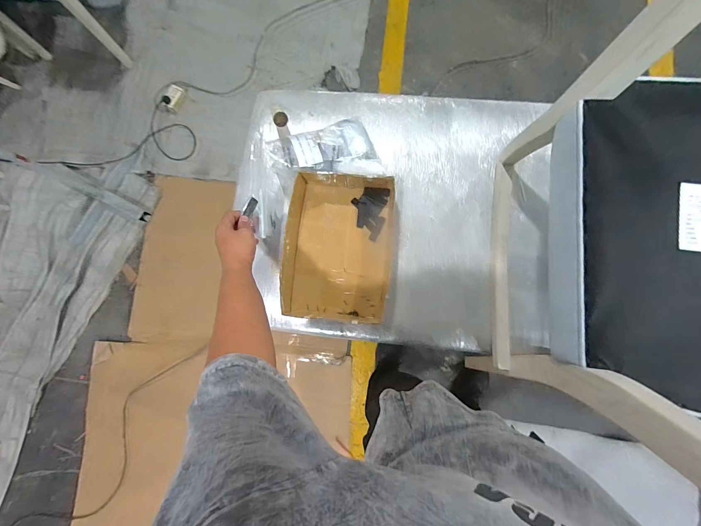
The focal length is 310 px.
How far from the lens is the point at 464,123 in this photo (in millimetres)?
743

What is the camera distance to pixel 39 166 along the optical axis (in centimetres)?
144.4

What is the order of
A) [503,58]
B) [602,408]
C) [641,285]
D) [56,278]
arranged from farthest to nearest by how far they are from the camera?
1. [503,58]
2. [56,278]
3. [641,285]
4. [602,408]

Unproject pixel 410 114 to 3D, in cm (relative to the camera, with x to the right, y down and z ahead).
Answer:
(14.8, -36.5, 75.8)

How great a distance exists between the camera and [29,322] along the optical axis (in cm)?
145.7

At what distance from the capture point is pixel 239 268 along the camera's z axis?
516mm

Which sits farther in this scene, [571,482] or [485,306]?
[485,306]

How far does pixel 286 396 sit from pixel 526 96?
1799 millimetres

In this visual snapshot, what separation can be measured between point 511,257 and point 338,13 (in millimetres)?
1685

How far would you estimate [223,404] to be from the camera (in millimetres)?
352

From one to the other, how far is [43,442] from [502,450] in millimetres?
2073

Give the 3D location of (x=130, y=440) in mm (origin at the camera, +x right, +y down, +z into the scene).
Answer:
(-1015, 817, 1423)

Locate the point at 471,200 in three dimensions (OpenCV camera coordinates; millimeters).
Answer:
(276, -142, 707)

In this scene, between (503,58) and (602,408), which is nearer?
(602,408)

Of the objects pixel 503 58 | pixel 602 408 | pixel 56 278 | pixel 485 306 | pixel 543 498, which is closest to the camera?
pixel 543 498

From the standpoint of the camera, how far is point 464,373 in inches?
49.68

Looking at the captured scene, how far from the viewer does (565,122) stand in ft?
1.609

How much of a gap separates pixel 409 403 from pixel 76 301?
1.674 meters

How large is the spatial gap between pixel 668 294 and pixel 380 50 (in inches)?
66.00

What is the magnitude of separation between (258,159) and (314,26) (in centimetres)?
135.2

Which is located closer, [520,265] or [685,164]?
[685,164]

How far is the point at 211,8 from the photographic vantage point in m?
1.641

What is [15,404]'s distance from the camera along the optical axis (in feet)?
4.795
